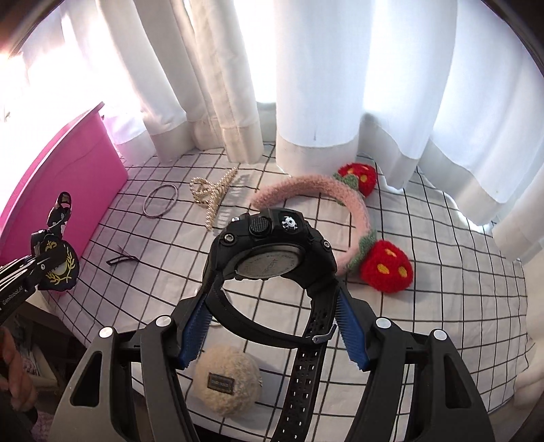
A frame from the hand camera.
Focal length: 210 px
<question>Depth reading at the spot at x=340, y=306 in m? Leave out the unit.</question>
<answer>0.095</answer>
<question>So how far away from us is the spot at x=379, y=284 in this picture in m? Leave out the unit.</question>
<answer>0.200</answer>
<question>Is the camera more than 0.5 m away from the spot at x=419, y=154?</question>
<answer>nope</answer>
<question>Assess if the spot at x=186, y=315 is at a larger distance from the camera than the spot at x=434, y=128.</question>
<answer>nope</answer>
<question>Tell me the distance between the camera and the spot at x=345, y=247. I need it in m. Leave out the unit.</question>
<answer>0.252</answer>
